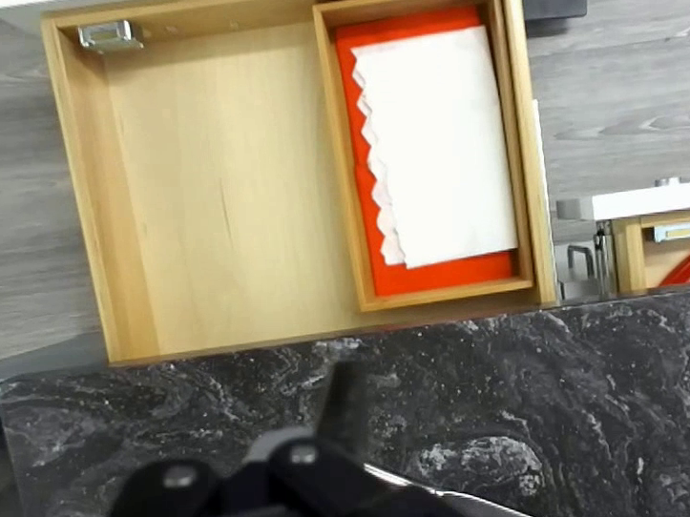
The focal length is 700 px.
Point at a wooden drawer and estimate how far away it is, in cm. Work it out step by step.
Pixel: (203, 127)
Opposite edges: (74, 189), (534, 126)
Size in pixels = √((534 − 74)² + (189 − 126)²) = 464 px
Actual size ≈ 38.4 cm
Distance from the camera = focal length × actual size ÷ size in pixels = 700 × 38.4 ÷ 464 = 57.9 cm
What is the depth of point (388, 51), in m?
0.62
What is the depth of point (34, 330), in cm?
139.9
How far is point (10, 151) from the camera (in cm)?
134.3
